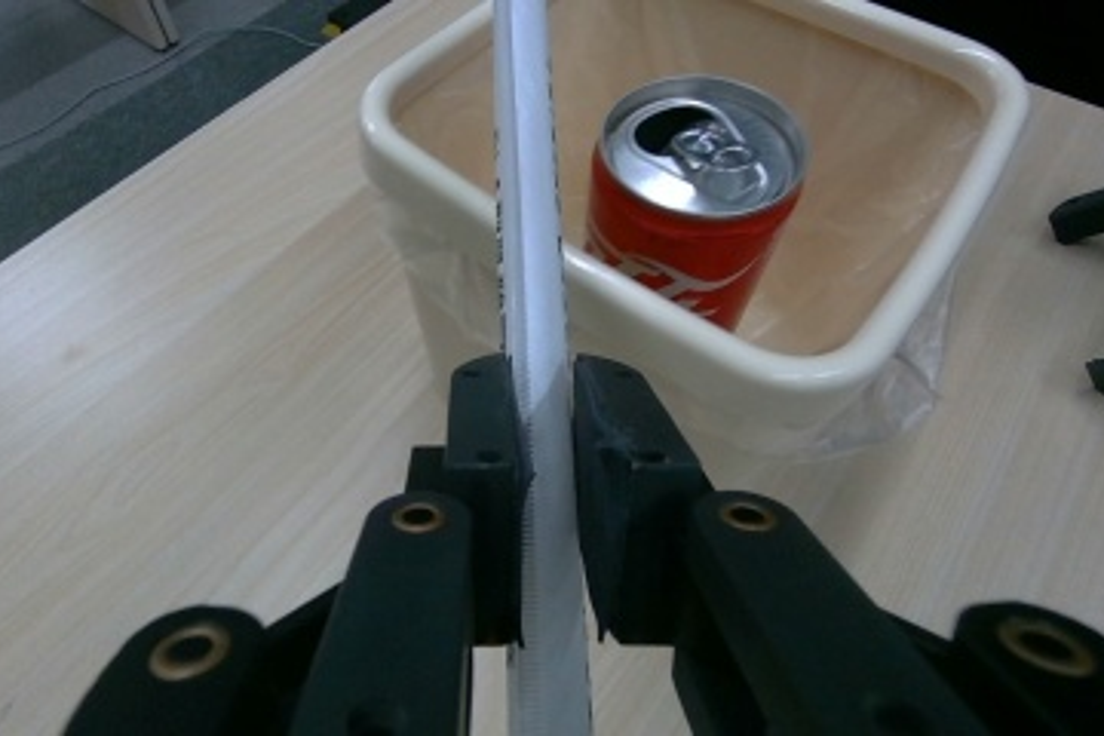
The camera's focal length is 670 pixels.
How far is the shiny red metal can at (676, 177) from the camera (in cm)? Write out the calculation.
Real size: about 5.4 cm
Opposite edges: (600, 139), (781, 229)
Size in pixels = sqrt((781 - 600)^2 + (229 - 139)^2) = 202 px
Distance from the camera = focal length * real size / size in pixels = 670 * 5.4 / 202 = 17.9 cm
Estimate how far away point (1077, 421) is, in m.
0.304
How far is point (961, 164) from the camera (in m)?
0.202
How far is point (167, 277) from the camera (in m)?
0.355
